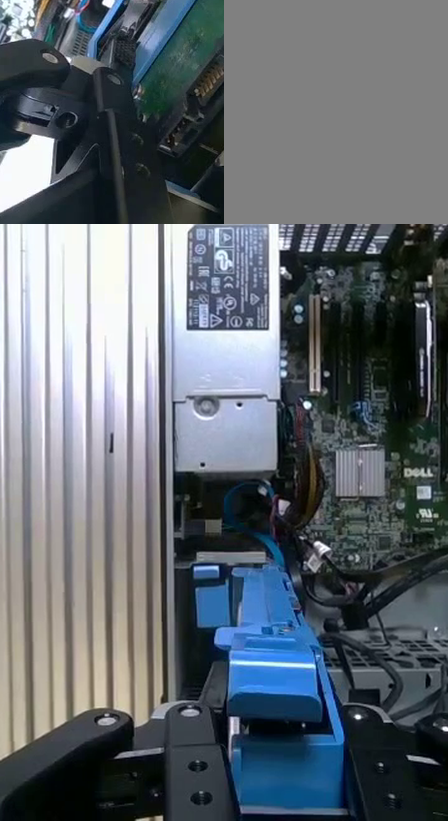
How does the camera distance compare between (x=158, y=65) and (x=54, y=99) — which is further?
(x=158, y=65)

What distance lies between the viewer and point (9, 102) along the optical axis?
0.10m

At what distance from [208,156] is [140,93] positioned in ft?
0.12

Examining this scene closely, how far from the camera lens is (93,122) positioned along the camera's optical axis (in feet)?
0.33

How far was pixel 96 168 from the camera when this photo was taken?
88mm

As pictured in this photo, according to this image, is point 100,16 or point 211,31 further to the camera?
point 100,16

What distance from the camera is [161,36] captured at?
13.0 cm

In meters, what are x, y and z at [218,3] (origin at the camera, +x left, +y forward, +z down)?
(-0.031, 0.107, -0.031)

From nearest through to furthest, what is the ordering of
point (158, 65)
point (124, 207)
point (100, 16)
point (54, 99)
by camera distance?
point (124, 207) → point (54, 99) → point (158, 65) → point (100, 16)

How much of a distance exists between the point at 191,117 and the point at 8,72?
0.05 metres

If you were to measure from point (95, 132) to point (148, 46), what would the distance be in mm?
54

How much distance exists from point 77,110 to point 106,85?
0.036 feet

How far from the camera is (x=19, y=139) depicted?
0.345ft

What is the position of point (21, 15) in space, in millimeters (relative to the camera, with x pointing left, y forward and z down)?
(102, 437, -111)

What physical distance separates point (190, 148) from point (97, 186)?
0.123 ft

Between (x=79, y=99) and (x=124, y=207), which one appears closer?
(x=124, y=207)

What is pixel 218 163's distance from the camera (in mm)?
113

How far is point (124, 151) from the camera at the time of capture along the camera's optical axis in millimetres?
84

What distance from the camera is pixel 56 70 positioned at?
4.10 inches

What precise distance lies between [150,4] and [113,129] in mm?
84

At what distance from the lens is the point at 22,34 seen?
44.7 centimetres

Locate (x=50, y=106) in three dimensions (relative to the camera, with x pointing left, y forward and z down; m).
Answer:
(0.016, 0.105, -0.002)

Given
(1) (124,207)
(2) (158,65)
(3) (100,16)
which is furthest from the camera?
(3) (100,16)
